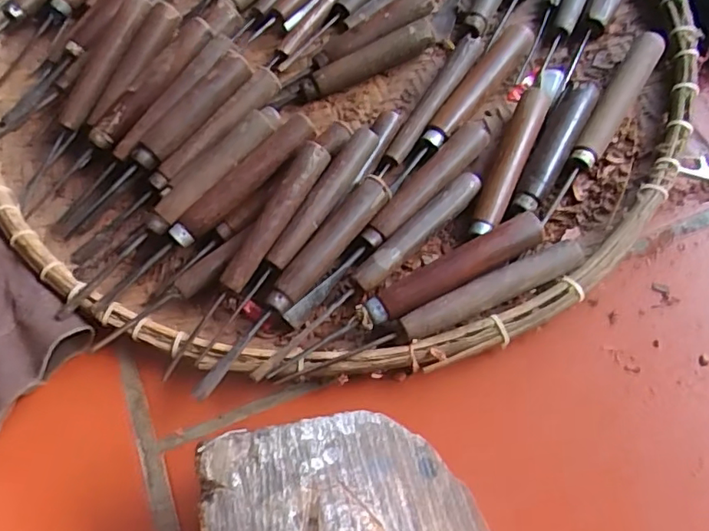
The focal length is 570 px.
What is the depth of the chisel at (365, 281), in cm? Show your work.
Edge pixels: (466, 171), (269, 376)
Real span ≈ 17.8 cm
Span in pixels = √((466 - 269)² + (376 - 171)²) = 284 px
Depth = focal length · real span / span in pixels = 570 · 17.8 / 284 = 35.7 cm
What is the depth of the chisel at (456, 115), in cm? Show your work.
Edge pixels: (526, 25), (390, 188)
Real span ≈ 14.7 cm
Span in pixels = √((526 - 390)² + (188 - 25)²) = 212 px
Depth = focal length · real span / span in pixels = 570 · 14.7 / 212 = 39.5 cm
